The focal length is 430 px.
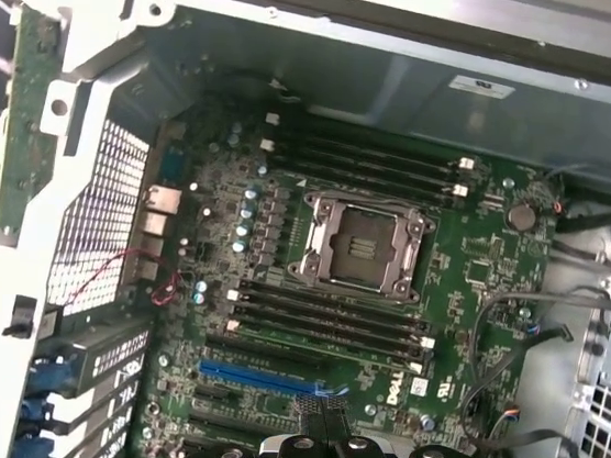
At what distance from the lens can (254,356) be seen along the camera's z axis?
33.3 centimetres

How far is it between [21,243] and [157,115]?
0.398 ft

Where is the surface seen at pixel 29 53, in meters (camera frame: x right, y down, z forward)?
(-0.184, -0.117, 0.288)

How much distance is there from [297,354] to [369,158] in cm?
16.2

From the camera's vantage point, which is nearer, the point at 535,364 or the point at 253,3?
the point at 253,3

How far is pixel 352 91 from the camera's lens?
11.01 inches

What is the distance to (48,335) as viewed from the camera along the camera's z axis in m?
0.20

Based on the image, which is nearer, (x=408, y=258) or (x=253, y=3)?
(x=253, y=3)

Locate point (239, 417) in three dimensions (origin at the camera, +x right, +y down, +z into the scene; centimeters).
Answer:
(-5.2, 14.8, 33.2)

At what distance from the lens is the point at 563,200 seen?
33.6 cm

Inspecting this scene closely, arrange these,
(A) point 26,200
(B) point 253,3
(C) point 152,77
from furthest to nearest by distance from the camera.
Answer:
(A) point 26,200 → (C) point 152,77 → (B) point 253,3

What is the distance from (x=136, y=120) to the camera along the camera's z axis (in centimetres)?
27.0

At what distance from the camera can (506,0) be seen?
35.7 cm

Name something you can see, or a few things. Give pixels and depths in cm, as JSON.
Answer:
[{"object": "ram", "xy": [32, 120], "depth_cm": 30.1}, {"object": "CPU socket", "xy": [362, 242], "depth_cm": 33.5}, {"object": "motherboard", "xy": [477, 275], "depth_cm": 33.5}]

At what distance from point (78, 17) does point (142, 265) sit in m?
0.18

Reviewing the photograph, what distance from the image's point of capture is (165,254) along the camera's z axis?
33.4 cm

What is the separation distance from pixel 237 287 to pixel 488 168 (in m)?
0.21

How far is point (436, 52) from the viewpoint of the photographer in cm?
19.0
